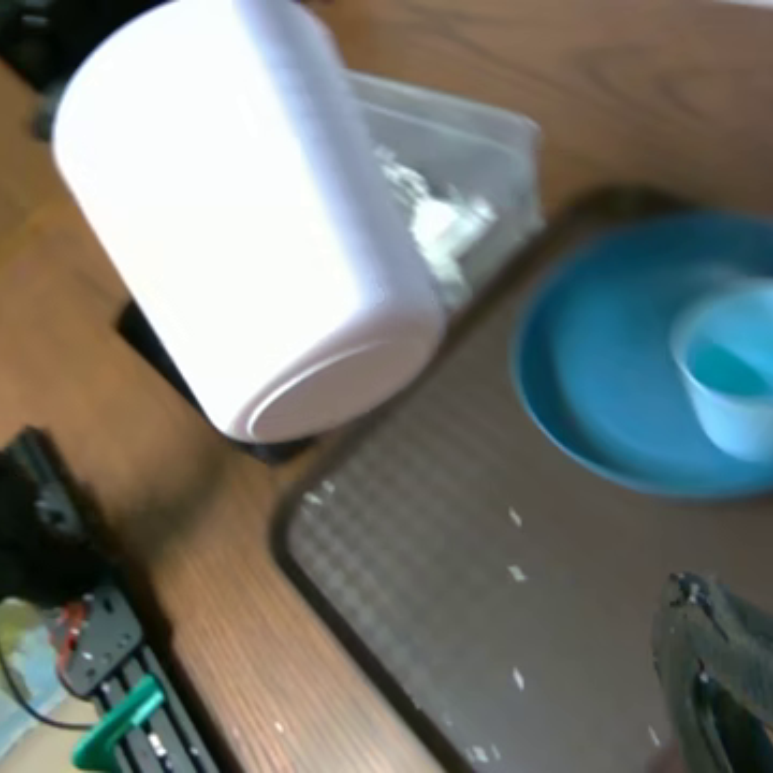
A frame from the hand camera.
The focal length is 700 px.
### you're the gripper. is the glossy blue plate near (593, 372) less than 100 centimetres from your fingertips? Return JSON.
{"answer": true}

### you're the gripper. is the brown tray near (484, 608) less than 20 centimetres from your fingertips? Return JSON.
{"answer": false}

